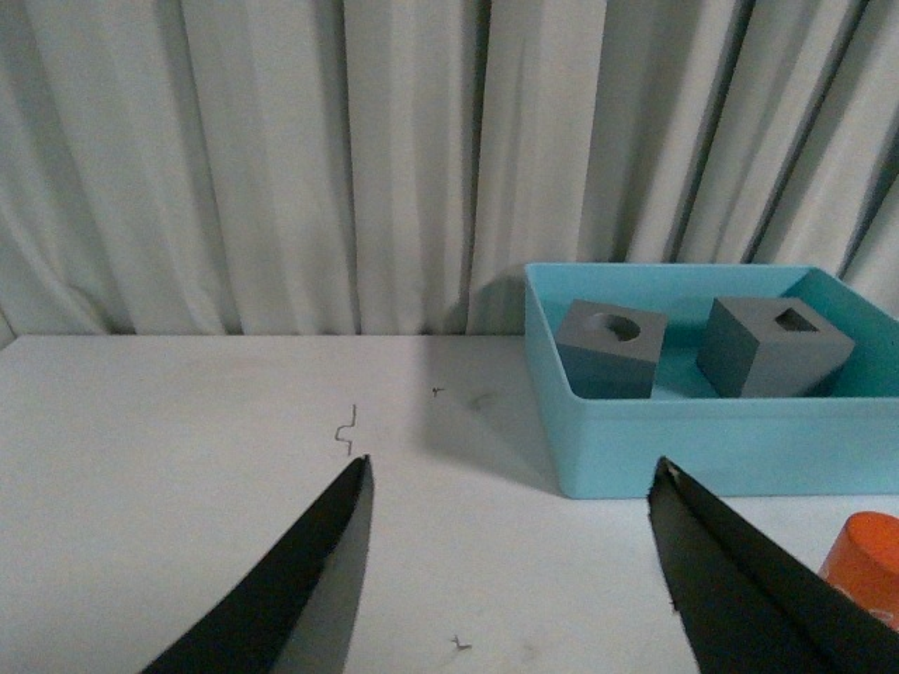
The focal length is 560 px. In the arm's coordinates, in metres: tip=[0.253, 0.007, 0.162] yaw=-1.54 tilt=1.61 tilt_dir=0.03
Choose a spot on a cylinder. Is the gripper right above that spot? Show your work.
Cylinder: pixel (865, 562)
Spot straight below the gripper: below the picture
Offset right in the picture ~ 0.219 m
Offset up in the picture ~ 0.128 m
Picture right, in the arm's axes = (cos(yaw), sin(yaw)) = (cos(-1.54), sin(-1.54)) = (0.031, -1.000)
Picture up, in the arm's axes = (-sin(yaw), cos(yaw)) = (1.000, 0.031)
Move = offset right * picture right + offset up * picture up = 0.219 * (0.031, -1.000) + 0.128 * (1.000, 0.031) = (0.135, -0.215) m
New position = tip + move = (0.253, 0.007) + (0.135, -0.215) = (0.388, -0.208) m
Distance to move = sqrt(0.135**2 + (-0.215)**2) = 0.254 m
Lined up (within 0.02 m)? 0.254 >= 0.02, so no
